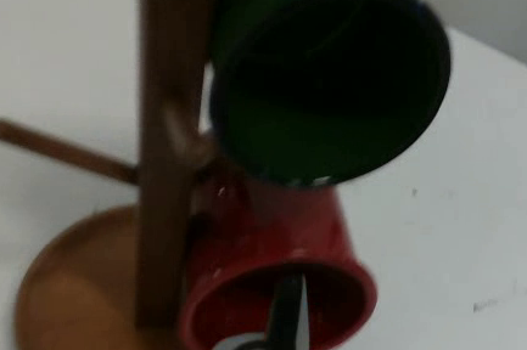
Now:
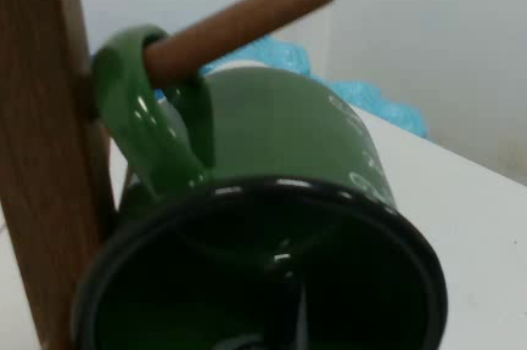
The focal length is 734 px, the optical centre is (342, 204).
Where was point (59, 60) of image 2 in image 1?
out of view
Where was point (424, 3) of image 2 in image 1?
out of view
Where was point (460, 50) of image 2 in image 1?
out of view
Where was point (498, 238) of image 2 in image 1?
hidden
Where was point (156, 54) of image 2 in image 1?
out of view
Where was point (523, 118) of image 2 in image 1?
out of view
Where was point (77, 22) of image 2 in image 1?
out of view
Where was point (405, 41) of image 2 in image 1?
out of view
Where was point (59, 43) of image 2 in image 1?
out of view
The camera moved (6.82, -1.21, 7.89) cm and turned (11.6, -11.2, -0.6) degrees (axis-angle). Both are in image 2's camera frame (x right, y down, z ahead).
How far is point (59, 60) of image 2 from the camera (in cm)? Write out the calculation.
Same point in image 1: out of view, so can't triangulate
Depth by eye ≈ 15.5 cm
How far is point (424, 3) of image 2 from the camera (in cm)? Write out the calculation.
Same point in image 1: out of view, so can't triangulate
Depth by eye ≈ 94.6 cm
